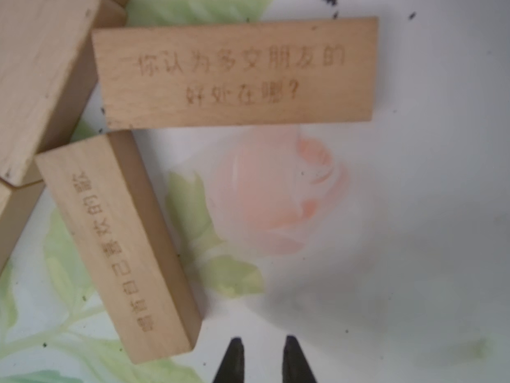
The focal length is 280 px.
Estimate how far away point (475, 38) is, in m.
0.085
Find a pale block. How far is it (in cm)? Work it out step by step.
Position in the image: (95, 177)
Edges: (81, 141), (164, 357)
Apparent size = sqrt((164 - 81)^2 + (357 - 141)^2) = 231 px
Actual size ≈ 7.7 cm
Distance = focal length * actual size / apparent size = 280 * 7.7 / 231 = 9.3 cm
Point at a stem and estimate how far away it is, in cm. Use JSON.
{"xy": [35, 340], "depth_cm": 12.4}
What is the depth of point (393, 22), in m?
0.085
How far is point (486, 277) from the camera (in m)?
0.108
